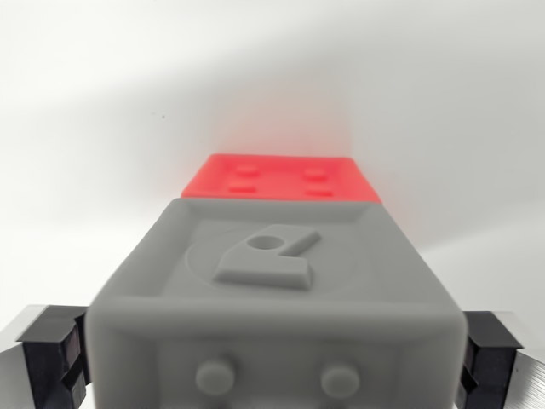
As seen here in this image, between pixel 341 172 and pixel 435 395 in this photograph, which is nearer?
pixel 435 395

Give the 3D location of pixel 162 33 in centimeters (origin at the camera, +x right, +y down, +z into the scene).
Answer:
(-4.1, -6.0, 15.1)

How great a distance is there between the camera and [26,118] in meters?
0.160

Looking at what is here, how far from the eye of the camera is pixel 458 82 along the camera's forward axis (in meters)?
0.155

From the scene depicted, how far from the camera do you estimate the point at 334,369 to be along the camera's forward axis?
6.7 centimetres

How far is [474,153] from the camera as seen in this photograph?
0.534ft

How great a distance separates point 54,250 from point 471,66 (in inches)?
6.85

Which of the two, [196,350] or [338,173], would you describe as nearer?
[196,350]

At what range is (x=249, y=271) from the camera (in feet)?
0.254

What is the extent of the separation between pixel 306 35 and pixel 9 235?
0.457ft

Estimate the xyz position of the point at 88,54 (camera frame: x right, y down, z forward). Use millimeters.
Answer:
(-67, -54, 153)

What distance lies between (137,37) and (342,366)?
133mm

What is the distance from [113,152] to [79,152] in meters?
0.013

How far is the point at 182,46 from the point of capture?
0.152 m

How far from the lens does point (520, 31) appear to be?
15.0 centimetres

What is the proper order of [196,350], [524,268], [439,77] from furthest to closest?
[524,268], [439,77], [196,350]

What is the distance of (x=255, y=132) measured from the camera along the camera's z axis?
16.1 cm

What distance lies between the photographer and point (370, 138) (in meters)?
0.161

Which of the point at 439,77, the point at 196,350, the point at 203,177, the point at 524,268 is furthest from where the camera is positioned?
the point at 524,268

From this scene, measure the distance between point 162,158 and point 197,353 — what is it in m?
0.109

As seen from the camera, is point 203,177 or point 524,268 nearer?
point 203,177

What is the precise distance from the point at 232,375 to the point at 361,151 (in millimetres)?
113

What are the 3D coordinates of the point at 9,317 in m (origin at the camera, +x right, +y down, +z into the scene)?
(-0.115, 0.047, 0.185)
